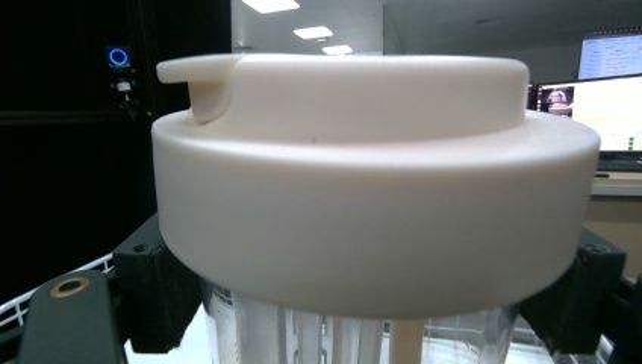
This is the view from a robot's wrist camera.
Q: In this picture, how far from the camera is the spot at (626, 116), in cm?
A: 152.6 cm.
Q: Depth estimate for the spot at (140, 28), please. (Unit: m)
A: 1.151 m.
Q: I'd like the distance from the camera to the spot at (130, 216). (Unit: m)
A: 1.275 m.
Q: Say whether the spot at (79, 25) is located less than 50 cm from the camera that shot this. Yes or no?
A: No.
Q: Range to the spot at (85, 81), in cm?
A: 109.7 cm.
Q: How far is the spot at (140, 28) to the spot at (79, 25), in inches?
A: 7.0 in.
